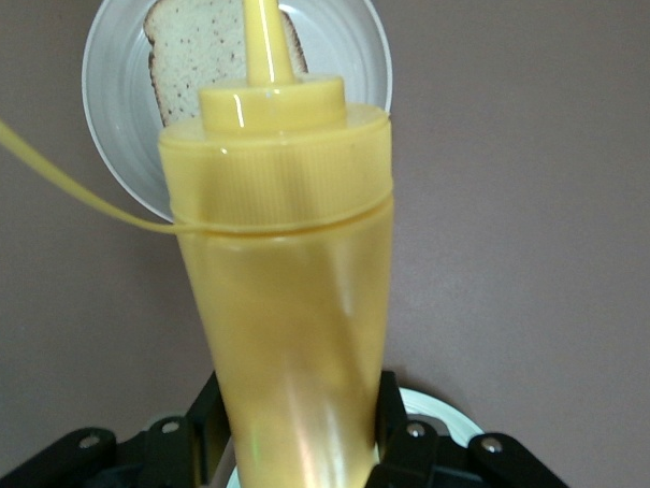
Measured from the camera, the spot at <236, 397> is 4 inches away.
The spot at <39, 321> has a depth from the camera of 12 inches.
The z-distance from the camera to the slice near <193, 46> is 11 inches.
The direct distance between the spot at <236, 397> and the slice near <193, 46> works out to 10 inches.
